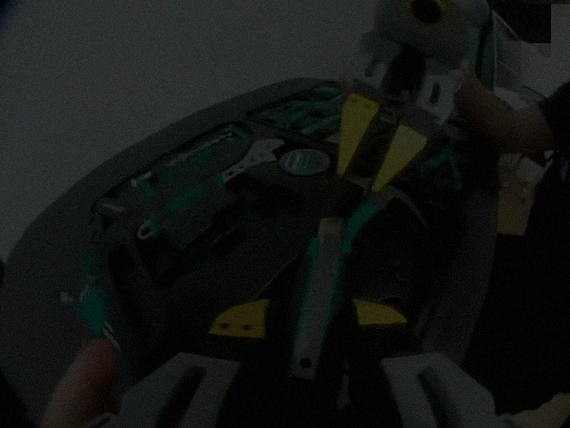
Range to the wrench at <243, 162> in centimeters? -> 25.0 cm
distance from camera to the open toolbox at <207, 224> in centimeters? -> 18.4 cm
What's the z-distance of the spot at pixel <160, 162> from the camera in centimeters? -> 28.1 cm
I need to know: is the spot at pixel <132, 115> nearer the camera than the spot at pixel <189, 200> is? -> no
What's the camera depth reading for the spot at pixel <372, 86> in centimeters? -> 12.5 cm
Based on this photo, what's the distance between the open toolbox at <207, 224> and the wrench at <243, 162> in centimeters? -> 9.6 cm
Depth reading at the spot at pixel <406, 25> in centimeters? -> 10.2 cm
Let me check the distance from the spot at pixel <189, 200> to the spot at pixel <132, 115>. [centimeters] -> 41.9 cm
